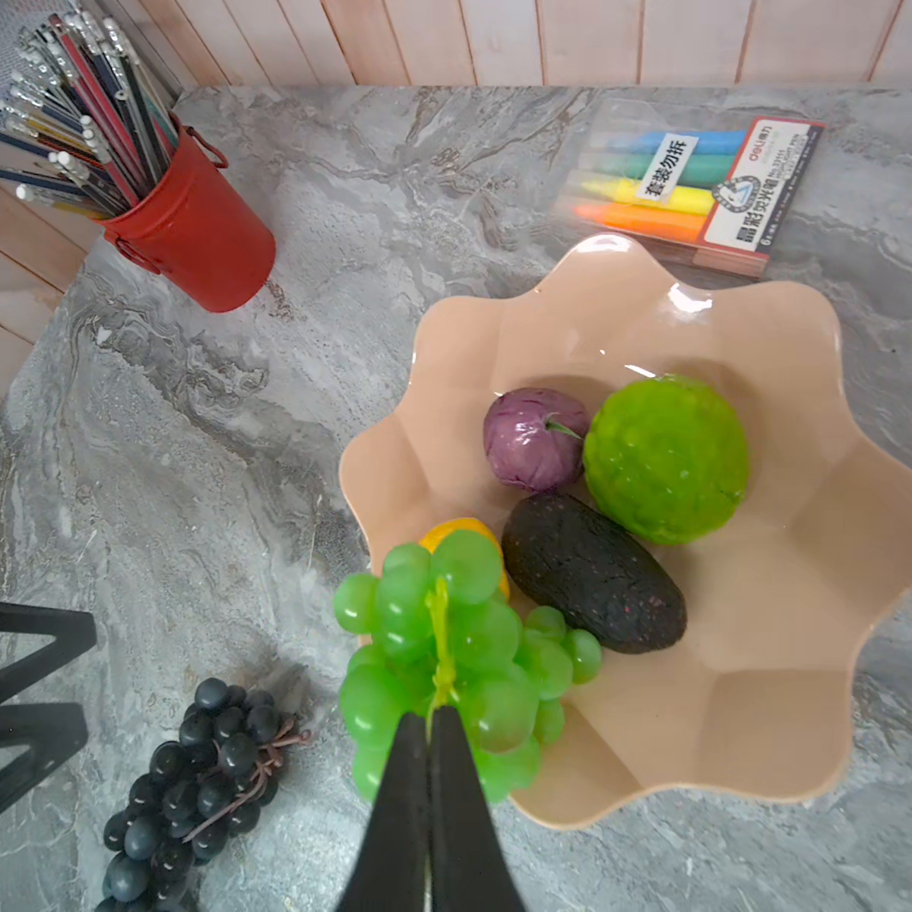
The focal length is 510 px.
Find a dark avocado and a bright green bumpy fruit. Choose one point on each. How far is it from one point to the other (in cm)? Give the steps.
Dark avocado: at (580, 565), depth ≈ 23.3 cm
Bright green bumpy fruit: at (666, 454), depth ≈ 21.8 cm
Gap across the image ≈ 5.8 cm
Depth gap = 23.3 - 21.8 = 1.5 cm
Total distance = √(gap across the image² + depth gap²) = √(5.8² + 1.5²) = 6.0 cm
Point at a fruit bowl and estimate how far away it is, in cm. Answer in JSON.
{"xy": [726, 710], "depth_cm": 21.0}
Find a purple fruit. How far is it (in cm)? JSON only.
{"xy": [534, 425], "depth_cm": 25.6}
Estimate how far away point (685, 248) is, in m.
0.31
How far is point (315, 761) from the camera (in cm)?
30.6
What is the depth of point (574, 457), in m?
0.26
